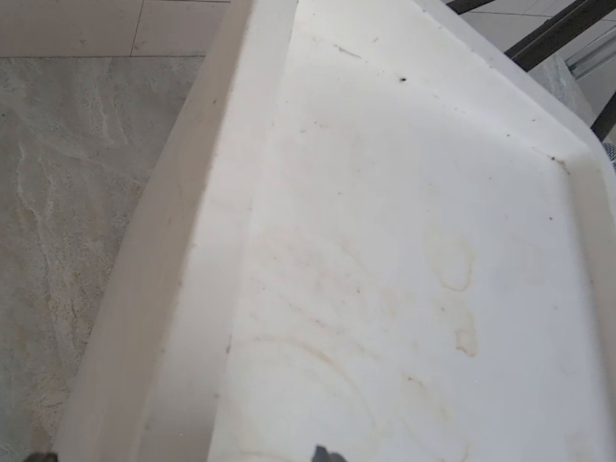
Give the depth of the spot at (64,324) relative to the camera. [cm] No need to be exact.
31 cm

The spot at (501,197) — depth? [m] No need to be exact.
0.21 m

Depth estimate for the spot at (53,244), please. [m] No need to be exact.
0.32 m

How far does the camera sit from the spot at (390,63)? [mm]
191 mm

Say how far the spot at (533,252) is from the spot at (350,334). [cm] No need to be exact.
10 cm

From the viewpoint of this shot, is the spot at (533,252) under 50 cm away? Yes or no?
Yes

